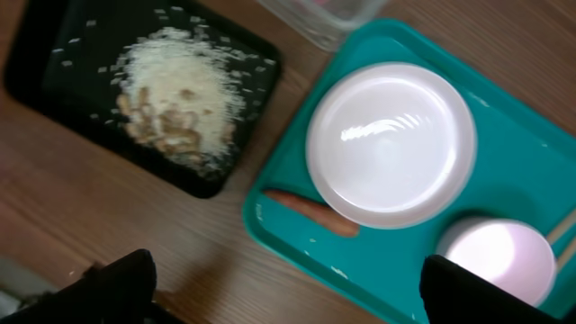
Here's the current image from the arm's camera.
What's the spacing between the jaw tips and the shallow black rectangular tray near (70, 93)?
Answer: My estimate: 0.388 m.
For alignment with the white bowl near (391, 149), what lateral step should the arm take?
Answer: I'd say 0.120 m to the right.
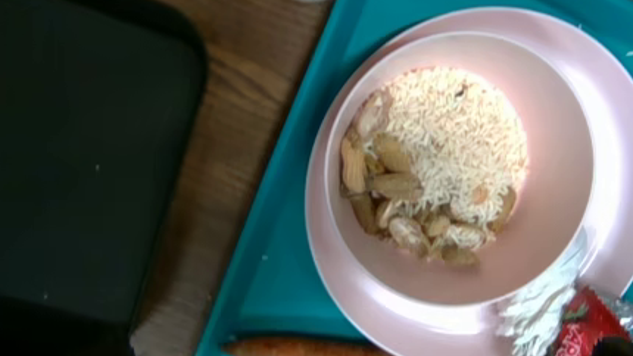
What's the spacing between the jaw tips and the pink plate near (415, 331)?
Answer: My estimate: 0.170 m.
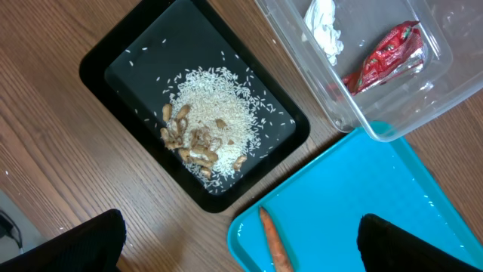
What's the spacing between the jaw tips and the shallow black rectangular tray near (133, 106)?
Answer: My estimate: 0.313 m.
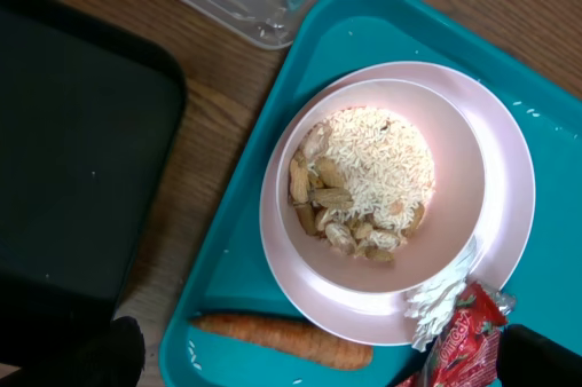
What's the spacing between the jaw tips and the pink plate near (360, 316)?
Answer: My estimate: 0.174 m.
